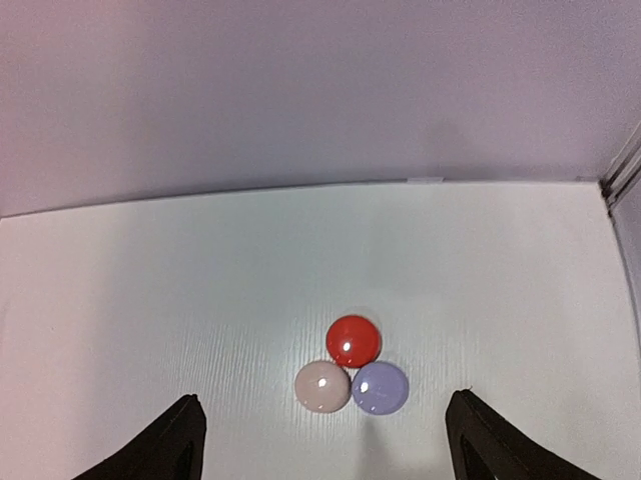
The spot at pixel [247, 153] lies at roughly 36 cm from the camera.
The actual distance between the spot at pixel [466, 218] and the spot at pixel [74, 388] is close to 53 cm.
The image puts the spot at pixel [160, 256] at a depth of 40 cm.
From the viewpoint of this photo, the spot at pixel [527, 242] is 32 cm away.
The distance separating the spot at pixel [346, 393] and the spot at pixel [527, 242] is roughly 24 cm.
